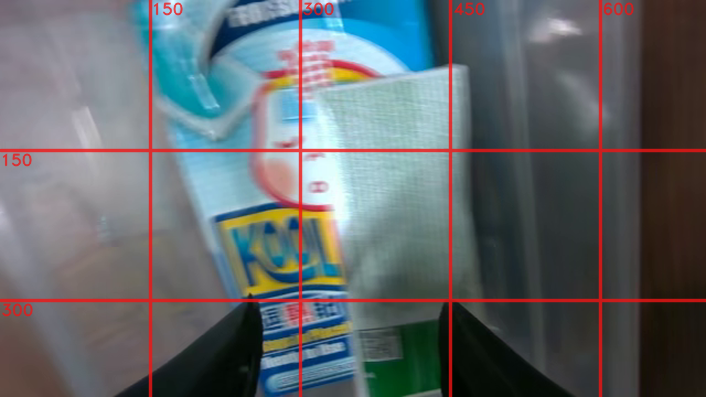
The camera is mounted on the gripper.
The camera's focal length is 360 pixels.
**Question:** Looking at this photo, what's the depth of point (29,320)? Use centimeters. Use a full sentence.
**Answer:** Point (29,320) lies at roughly 18.5 centimetres from the camera.

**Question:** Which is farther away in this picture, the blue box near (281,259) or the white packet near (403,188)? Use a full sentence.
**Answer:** Between the blue box near (281,259) and the white packet near (403,188), the more distant from the lens is the blue box.

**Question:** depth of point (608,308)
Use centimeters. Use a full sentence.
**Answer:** The range from the camera to point (608,308) is 20.5 centimetres.

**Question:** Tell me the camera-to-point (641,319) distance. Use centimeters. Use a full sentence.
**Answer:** Point (641,319) is at a depth of 20.9 centimetres.

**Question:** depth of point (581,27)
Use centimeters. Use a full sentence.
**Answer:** The z-distance from the camera to point (581,27) is 16.5 centimetres.

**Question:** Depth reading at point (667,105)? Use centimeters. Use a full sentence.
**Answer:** Point (667,105) appears at a camera distance of 17.7 centimetres.

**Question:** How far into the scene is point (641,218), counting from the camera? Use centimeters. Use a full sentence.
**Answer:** Point (641,218) has a depth from the camera of 19.2 centimetres.

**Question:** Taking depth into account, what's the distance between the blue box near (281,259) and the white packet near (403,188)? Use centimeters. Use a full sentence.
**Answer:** Going straight from the blue box near (281,259) to the white packet near (403,188) covers 6.2 centimetres.

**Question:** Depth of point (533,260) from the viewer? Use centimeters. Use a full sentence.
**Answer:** Point (533,260) lies at roughly 19.4 centimetres from the camera.

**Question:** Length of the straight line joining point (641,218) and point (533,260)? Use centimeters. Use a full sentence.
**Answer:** Measured in 3D, the distance from point (641,218) to point (533,260) is 6.3 centimetres.

